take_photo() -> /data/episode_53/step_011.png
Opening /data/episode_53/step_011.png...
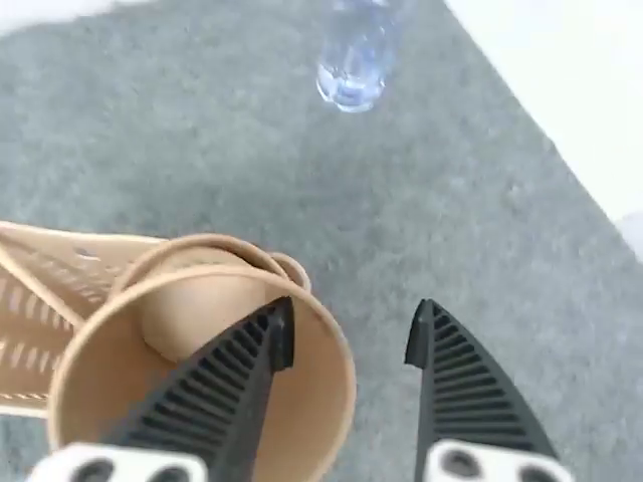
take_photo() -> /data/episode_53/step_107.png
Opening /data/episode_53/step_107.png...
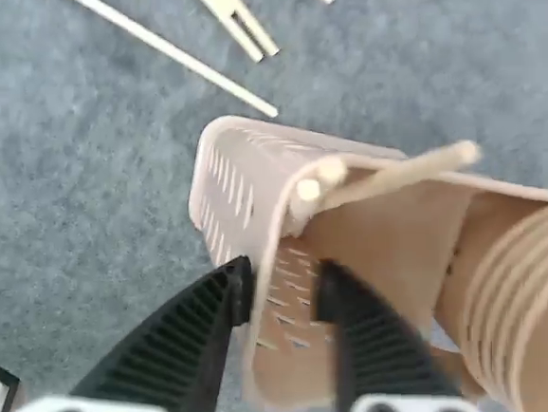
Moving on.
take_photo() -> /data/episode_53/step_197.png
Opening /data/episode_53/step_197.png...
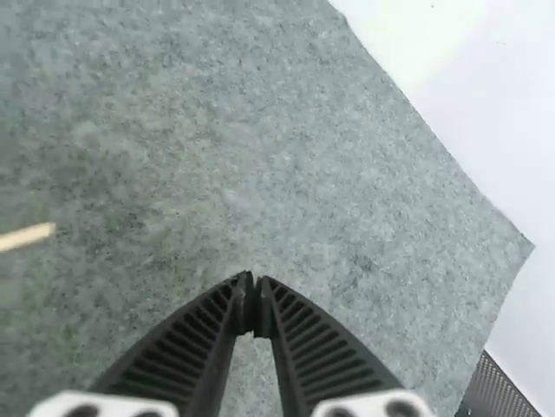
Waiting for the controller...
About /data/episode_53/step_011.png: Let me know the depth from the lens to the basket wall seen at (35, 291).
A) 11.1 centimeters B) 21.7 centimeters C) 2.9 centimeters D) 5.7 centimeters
B
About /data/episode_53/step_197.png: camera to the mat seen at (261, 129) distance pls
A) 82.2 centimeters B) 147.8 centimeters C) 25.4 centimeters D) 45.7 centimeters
C
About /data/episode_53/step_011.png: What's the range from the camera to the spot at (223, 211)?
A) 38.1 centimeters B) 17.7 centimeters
A
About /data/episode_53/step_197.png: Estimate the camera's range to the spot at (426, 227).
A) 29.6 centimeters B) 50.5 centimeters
A
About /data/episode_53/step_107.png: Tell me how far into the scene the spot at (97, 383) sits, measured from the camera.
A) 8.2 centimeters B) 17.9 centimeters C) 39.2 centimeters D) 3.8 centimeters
A
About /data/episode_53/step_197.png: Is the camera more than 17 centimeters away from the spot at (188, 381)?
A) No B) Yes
A
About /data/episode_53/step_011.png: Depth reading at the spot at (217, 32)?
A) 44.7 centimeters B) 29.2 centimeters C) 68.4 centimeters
A
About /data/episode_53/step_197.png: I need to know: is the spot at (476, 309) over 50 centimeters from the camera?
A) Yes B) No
B
